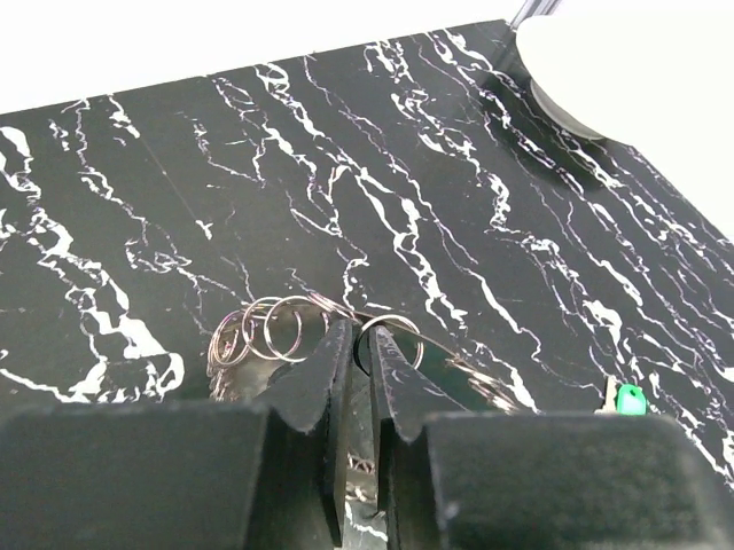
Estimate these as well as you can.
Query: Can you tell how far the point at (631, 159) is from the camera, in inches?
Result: about 20.8 inches
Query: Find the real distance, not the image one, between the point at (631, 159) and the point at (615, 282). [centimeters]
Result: about 20.6 centimeters
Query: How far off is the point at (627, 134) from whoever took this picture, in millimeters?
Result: about 485 millimeters
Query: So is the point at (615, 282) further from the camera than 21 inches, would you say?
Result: nope
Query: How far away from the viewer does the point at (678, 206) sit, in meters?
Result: about 0.513 meters
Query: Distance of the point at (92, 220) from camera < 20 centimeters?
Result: nope
